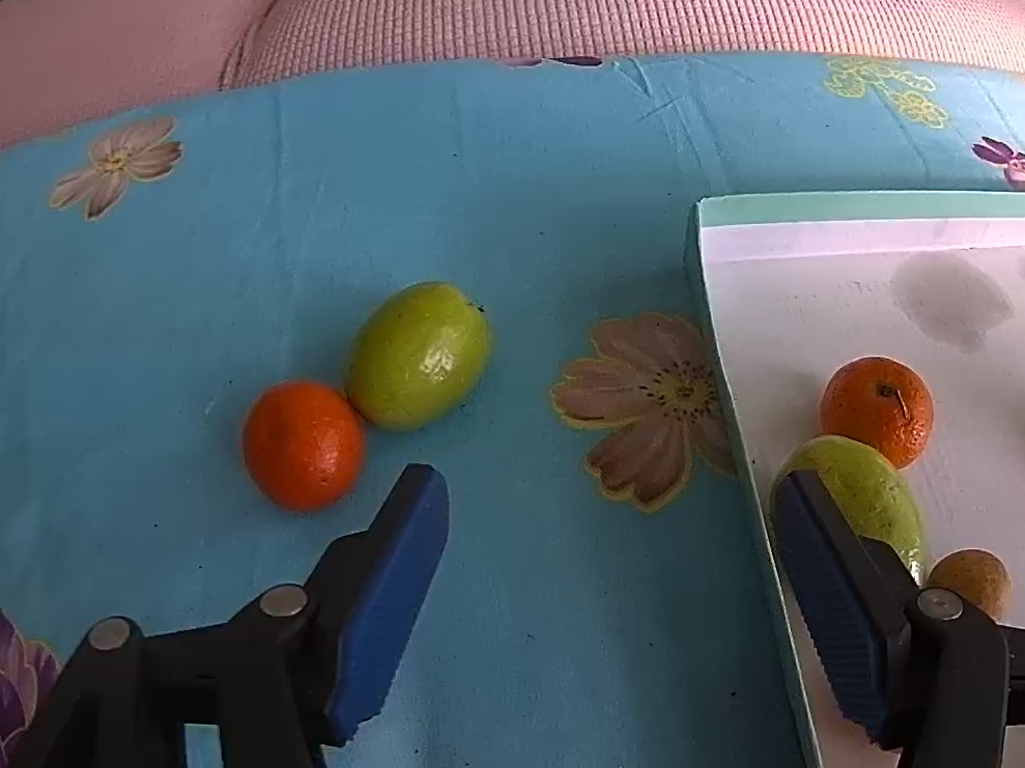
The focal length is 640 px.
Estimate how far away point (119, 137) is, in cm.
28.0
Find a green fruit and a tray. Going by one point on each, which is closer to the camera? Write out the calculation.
Green fruit: pixel (424, 346), depth ≈ 18.2 cm
Tray: pixel (1017, 300), depth ≈ 23.9 cm
Depths: 18.2 < 23.9
Answer: green fruit
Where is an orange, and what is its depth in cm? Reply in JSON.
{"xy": [303, 435], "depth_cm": 16.2}
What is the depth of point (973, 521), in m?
0.177
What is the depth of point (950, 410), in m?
0.204
